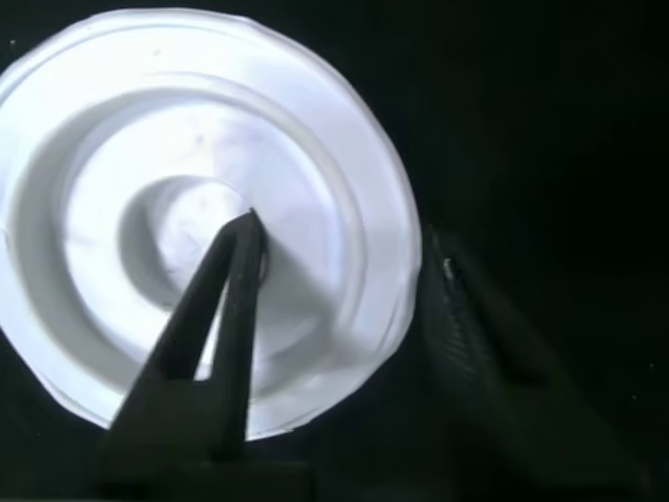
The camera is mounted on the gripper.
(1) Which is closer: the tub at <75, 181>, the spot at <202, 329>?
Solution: The spot at <202, 329>
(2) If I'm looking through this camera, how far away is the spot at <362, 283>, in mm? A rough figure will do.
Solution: 136 mm
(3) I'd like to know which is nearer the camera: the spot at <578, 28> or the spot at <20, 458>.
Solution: The spot at <578, 28>
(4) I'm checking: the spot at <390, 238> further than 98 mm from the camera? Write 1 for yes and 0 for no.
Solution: 1
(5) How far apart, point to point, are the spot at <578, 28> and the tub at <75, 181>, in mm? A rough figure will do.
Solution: 142 mm
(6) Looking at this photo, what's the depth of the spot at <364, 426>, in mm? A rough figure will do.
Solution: 147 mm
